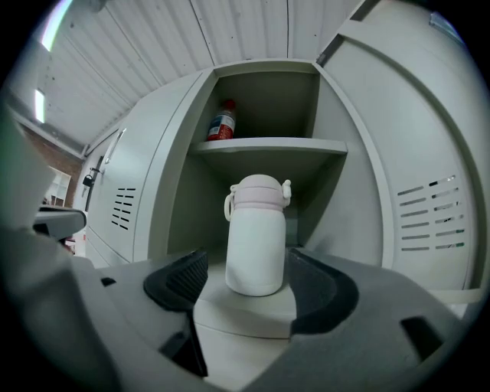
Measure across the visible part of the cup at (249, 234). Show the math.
True size ~ 6.3 cm
Endpoints: (229, 233), (285, 238)
Size in pixels = sqrt((285 - 229)**2 + (238 - 233)**2) = 56 px
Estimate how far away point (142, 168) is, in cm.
13.3
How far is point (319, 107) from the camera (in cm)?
21.9
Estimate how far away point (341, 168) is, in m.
0.169
